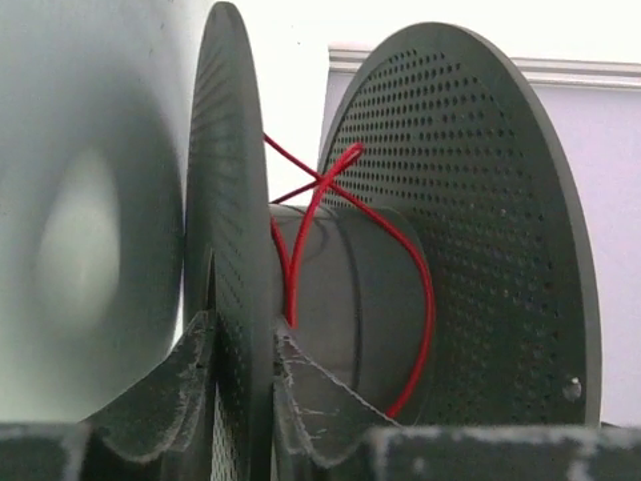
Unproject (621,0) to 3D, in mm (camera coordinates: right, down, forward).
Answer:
(355, -286, 736)

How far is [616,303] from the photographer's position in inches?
33.53

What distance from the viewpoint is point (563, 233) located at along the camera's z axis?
16.5 cm

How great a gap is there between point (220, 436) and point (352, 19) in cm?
78.3

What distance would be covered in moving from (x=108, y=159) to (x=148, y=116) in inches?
1.44

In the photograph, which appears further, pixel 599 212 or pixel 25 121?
pixel 599 212

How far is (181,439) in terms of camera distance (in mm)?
69

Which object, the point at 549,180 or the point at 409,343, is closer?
the point at 549,180

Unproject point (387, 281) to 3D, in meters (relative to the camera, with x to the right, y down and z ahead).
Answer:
(0.023, 0.015, 0.211)

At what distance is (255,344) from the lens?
4.10 inches

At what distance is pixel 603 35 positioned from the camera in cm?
81.2

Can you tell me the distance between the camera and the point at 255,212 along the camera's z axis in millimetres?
110

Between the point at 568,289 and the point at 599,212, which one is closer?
the point at 568,289

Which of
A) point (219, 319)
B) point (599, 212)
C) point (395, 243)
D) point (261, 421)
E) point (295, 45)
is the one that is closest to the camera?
point (261, 421)

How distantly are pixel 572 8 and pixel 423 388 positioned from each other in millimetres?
701

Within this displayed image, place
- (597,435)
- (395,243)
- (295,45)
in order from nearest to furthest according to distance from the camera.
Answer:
1. (597,435)
2. (395,243)
3. (295,45)

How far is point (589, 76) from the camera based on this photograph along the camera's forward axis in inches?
34.72

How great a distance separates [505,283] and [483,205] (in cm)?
2.6

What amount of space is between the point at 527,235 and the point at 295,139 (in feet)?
1.506

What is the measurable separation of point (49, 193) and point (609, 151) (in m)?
0.881

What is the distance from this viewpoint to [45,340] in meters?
0.160

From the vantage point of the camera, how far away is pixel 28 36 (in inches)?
5.40

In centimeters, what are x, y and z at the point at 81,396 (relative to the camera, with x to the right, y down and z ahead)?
(-8.2, 5.3, 18.6)
